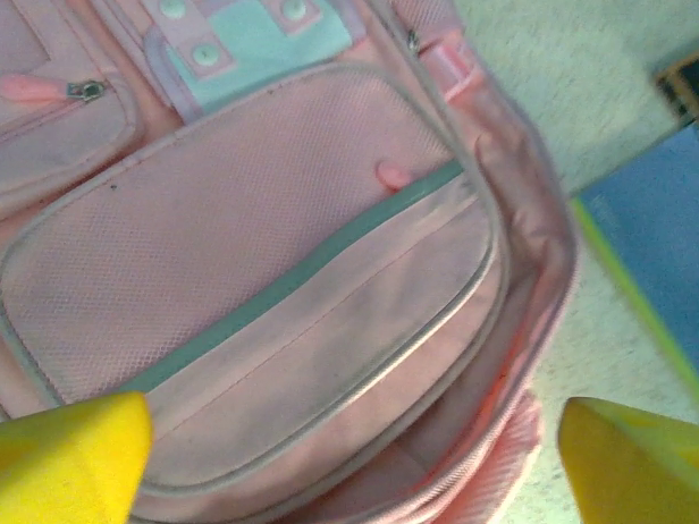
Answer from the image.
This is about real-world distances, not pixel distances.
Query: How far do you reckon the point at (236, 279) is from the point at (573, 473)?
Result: 14.8 centimetres.
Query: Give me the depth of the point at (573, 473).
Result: 9.0 centimetres.
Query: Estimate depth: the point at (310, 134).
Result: 21.6 centimetres.
